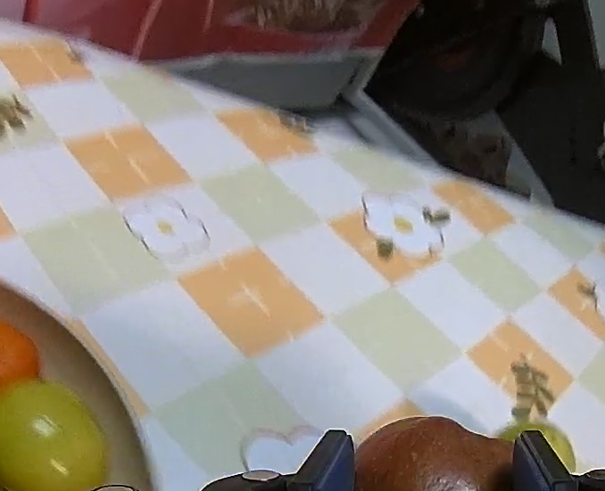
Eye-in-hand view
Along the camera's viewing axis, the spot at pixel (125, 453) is 21 cm out.
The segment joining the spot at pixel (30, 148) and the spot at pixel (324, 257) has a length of 17 cm.
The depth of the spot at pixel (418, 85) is 142 cm.
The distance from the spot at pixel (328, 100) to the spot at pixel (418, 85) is 21 cm.
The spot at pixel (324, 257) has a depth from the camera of 36 cm.
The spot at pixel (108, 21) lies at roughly 85 cm from the camera.
